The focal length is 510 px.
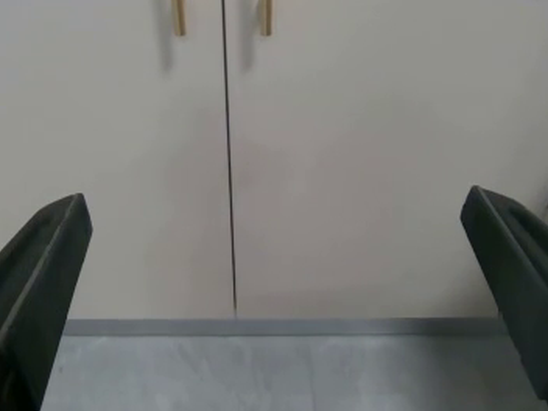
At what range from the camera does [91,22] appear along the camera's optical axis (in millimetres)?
497

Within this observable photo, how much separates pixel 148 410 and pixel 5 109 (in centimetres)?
50.9

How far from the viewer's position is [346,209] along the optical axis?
67.2cm

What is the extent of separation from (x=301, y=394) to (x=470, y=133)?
0.49 metres

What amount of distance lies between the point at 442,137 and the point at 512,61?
0.11 metres

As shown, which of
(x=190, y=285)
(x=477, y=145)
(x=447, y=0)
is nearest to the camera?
(x=447, y=0)

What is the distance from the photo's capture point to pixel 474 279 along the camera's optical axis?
2.525ft

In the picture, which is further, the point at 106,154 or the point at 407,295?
the point at 407,295

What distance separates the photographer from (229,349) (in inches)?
35.23

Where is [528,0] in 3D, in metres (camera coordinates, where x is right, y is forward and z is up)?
(0.248, 0.512, 0.200)

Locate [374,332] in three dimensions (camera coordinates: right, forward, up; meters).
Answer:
(0.183, 0.924, -0.233)

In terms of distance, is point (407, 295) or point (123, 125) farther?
point (407, 295)

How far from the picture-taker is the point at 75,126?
569 mm

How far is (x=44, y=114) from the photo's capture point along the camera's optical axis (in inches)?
21.90

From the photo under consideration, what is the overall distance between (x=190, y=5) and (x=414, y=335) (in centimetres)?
70.5

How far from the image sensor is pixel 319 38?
524 mm

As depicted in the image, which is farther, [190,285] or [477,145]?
[190,285]

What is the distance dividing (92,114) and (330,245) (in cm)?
35.9

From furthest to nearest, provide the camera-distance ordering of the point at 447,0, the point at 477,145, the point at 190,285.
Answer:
the point at 190,285
the point at 477,145
the point at 447,0

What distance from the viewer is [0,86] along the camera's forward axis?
530 millimetres

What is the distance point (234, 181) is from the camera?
2.078 feet

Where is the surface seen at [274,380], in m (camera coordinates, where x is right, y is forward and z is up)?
(0.001, 0.844, -0.298)

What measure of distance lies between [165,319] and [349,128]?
495 millimetres
